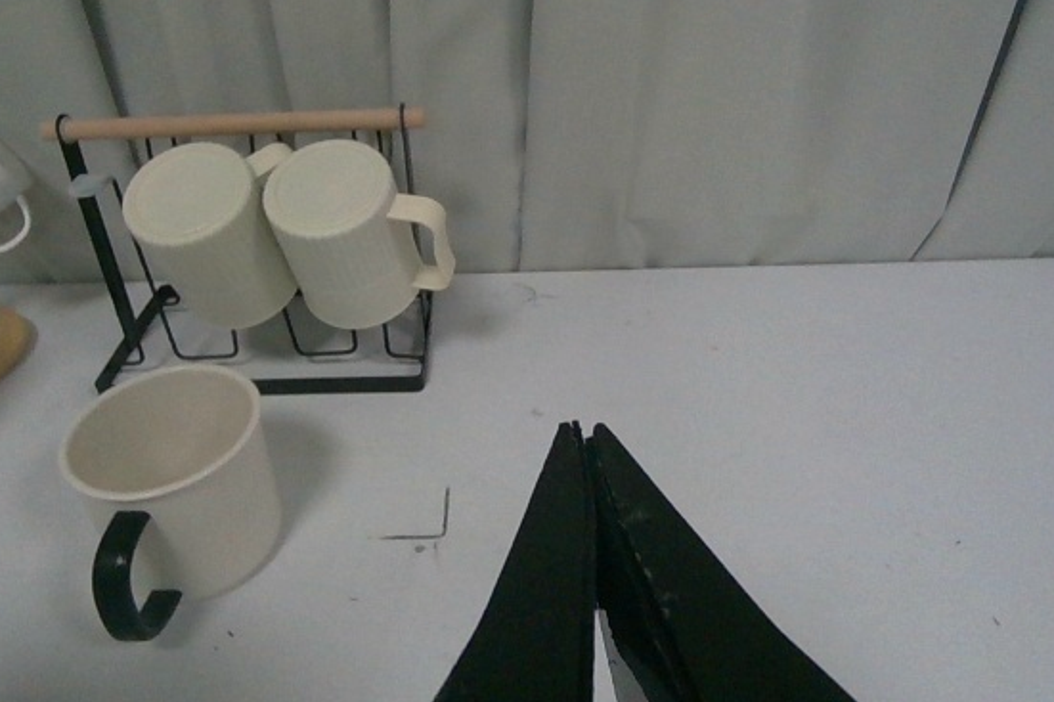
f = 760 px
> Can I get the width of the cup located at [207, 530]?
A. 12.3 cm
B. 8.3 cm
B.
